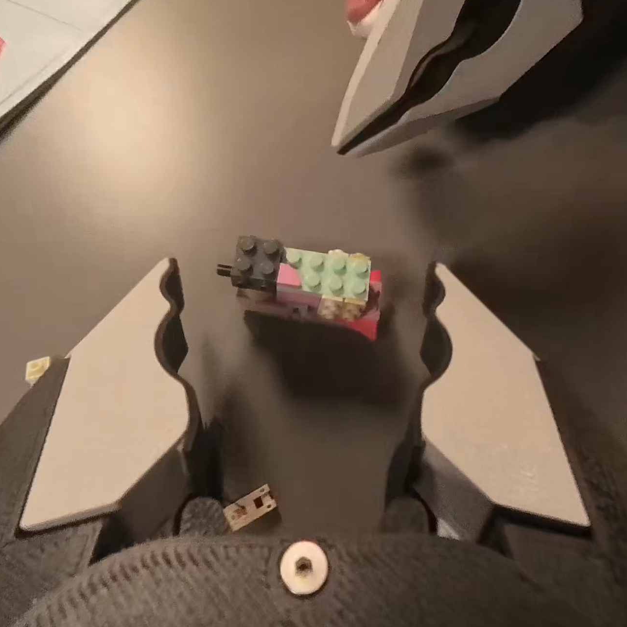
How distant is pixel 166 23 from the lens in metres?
0.22

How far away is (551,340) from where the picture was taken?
0.17 metres

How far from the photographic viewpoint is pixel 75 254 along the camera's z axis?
166mm

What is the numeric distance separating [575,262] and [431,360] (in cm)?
12.6

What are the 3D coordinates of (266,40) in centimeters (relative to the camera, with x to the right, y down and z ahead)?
(-2.7, -15.7, 21.9)

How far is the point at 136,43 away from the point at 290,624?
0.26 metres

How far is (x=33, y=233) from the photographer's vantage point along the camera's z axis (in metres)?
0.17

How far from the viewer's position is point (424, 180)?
19.6 cm

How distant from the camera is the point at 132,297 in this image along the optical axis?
11.0 cm

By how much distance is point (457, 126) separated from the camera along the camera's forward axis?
21.0 cm

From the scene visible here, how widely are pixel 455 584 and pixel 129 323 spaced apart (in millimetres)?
86

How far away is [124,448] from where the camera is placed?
6.9cm

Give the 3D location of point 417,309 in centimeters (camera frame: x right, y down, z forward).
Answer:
(4.6, -0.2, 17.2)

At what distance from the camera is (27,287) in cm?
16.0

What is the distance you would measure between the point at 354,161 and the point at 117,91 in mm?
128

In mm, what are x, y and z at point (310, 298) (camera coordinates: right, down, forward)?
(-1, -6, 141)
